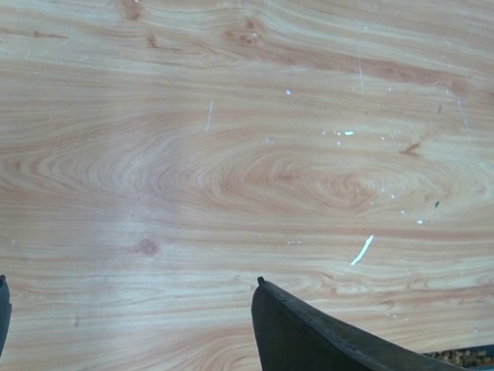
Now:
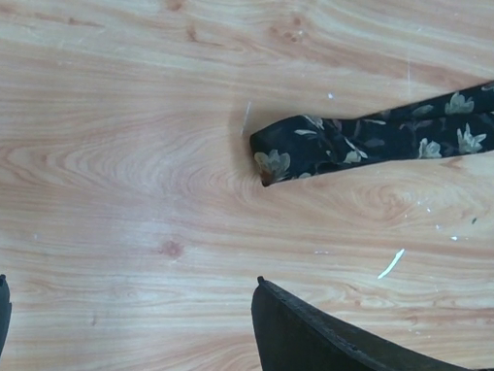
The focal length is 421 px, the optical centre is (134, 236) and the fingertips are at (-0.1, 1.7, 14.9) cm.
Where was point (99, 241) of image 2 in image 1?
[76, 243]
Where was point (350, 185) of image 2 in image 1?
[315, 176]
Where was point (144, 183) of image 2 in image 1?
[116, 184]
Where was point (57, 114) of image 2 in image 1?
[28, 122]
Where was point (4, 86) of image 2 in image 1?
out of view
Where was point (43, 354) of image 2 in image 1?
[28, 359]
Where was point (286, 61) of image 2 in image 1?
[243, 62]
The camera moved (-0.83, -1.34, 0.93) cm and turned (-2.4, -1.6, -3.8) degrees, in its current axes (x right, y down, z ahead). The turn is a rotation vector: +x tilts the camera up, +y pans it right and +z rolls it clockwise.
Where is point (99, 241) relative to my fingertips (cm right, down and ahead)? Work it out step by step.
Match in image 1: (76, 243)
Lens distortion: small
With the camera's turn undone = (76, 243) rotated by (2.4, 1.6, 3.8) degrees = (88, 222)
Shift in y = 222 - 241 = -19 px
Pixels from centre = 222 - 236 = -14 px
Depth = (focal length · move down - pixels from centre · move ahead) / shift = (421 · (-1.34) - (-14) · 0.93) / (-19) = (-564.14 - (-13.02)) / (-19) = -551.12 / (-19) = 29.0 cm
Right of the camera = (x - centre x) · depth / focal length = (99 - 134) · 29.0 / 421 = -2.4 cm
Down from the camera = (y - centre y) · depth / focal length = (241 - 236) · 29.0 / 421 = 0.3 cm
From the fingertips = (right, down, depth) - fingertips = (-2.4, 0.3, 29.0) - (-0.1, 1.7, 14.9) = (-2.3, -1.4, 14.1) cm
Between the fingers? no
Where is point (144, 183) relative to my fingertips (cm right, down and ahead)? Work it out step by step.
Match in image 1: (116, 184)
Lens distortion: small
With the camera's turn undone = (116, 184) rotated by (2.4, 1.6, 3.8) degrees = (132, 165)
Shift in y = 165 - 183 = -18 px
Pixels from centre = 165 - 236 = -71 px
Depth = (focal length · move down - pixels from centre · move ahead) / shift = (421 · (-1.34) - (-71) · 0.93) / (-18) = (-564.14 - (-66.03)) / (-18) = -498.11 / (-18) = 27.7 cm
Right of the camera = (x - centre x) · depth / focal length = (144 - 134) · 27.7 / 421 = 0.7 cm
Down from the camera = (y - centre y) · depth / focal length = (183 - 236) · 27.7 / 421 = -3.5 cm
From the fingertips = (right, down, depth) - fingertips = (0.7, -3.5, 27.7) - (-0.1, 1.7, 14.9) = (0.8, -5.2, 12.8) cm
Between the fingers? no
